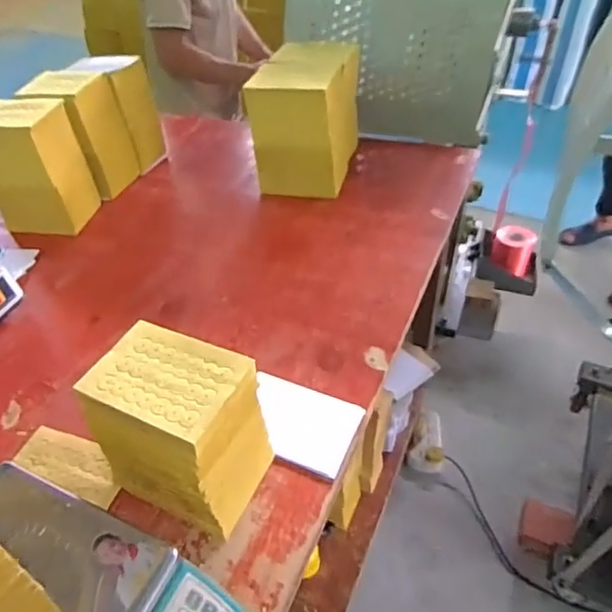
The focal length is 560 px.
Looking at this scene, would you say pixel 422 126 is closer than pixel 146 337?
No

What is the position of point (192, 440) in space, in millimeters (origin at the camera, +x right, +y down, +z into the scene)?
(-109, 126, 519)

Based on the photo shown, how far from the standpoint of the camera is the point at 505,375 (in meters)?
1.889

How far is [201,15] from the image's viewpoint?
1470mm

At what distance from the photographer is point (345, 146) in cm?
112.2

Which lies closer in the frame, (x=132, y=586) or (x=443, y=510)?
(x=132, y=586)

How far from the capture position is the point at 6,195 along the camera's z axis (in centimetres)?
97.4

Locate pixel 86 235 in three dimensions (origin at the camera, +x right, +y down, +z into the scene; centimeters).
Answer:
(-42.2, -13.6, 102.0)

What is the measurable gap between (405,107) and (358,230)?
443 mm

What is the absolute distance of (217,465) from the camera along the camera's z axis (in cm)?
57.2

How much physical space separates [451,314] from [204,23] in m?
1.111

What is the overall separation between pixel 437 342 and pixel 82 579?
1.723 metres

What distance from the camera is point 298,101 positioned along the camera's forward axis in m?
0.995

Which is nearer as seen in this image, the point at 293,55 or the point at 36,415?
the point at 36,415

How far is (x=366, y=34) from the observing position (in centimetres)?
124.3

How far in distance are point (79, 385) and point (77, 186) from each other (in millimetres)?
602

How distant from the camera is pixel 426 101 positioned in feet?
4.253

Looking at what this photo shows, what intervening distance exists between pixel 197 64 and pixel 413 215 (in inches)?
32.57

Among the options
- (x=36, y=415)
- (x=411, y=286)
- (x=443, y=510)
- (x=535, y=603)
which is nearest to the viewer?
(x=36, y=415)

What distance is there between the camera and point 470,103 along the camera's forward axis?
4.193ft

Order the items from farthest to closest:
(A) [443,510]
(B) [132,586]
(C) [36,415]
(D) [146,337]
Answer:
(A) [443,510], (C) [36,415], (D) [146,337], (B) [132,586]

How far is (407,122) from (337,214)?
1.286 ft

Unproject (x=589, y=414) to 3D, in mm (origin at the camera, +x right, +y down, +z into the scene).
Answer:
(722, 276, 1557)
